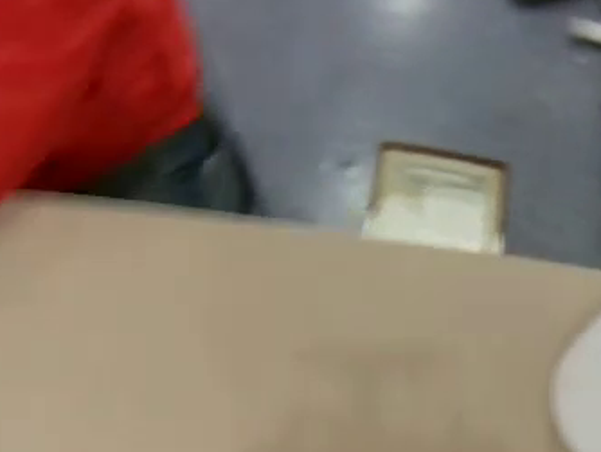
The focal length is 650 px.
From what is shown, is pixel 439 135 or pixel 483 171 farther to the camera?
pixel 439 135

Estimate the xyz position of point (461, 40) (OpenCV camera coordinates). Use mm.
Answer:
(385, -470, 1555)

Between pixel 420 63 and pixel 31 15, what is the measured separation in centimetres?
123.8

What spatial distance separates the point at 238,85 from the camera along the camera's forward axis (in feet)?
4.984

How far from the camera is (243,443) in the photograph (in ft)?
1.296

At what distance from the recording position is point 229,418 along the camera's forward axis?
40.1cm

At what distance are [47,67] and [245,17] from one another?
123.8 centimetres

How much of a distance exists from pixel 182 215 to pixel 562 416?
28.8cm

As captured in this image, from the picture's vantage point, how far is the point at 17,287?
44.3 centimetres

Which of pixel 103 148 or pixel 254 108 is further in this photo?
pixel 254 108

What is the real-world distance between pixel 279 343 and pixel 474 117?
3.861 feet

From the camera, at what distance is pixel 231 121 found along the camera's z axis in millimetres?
1478

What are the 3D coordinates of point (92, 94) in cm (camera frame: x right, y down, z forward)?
(-17.2, -11.0, 51.7)

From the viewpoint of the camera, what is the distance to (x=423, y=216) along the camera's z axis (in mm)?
1255

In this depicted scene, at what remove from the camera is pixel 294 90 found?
1.507m

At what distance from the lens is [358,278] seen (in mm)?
429

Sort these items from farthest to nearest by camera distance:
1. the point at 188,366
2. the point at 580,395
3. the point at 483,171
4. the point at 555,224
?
the point at 555,224 > the point at 483,171 > the point at 188,366 > the point at 580,395

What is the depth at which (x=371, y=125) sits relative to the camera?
146.6cm

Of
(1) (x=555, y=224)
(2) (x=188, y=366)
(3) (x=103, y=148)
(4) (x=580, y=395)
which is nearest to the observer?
(4) (x=580, y=395)

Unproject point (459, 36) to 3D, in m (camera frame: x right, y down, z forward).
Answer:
(0.381, -0.480, 1.559)

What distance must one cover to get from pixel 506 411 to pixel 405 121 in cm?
113.9

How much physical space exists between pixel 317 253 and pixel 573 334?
0.181 m

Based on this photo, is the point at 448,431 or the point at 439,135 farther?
the point at 439,135
